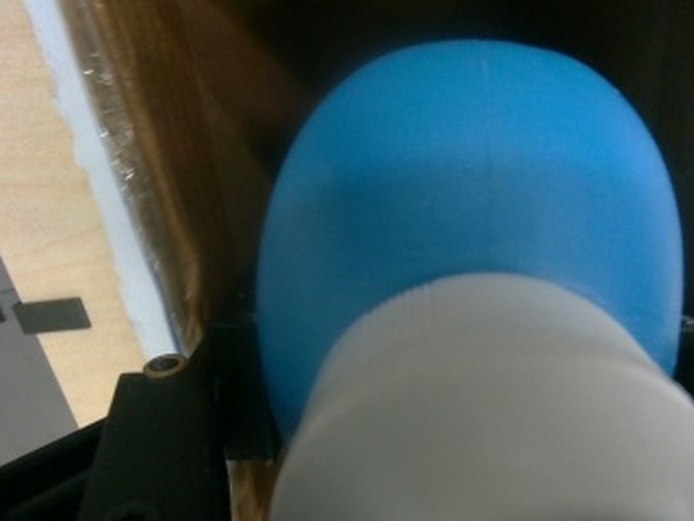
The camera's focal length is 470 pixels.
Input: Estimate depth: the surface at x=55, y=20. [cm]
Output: Looks like 23.1 cm.
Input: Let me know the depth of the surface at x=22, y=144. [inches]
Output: I'd say 10.6 in.
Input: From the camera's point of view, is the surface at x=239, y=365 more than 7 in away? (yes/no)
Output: no
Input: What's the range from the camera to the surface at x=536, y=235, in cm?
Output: I'd say 7.3 cm.
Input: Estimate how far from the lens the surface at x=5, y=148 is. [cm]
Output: 27.1 cm, roughly.
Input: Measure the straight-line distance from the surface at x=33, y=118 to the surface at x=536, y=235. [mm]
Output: I get 280 mm.
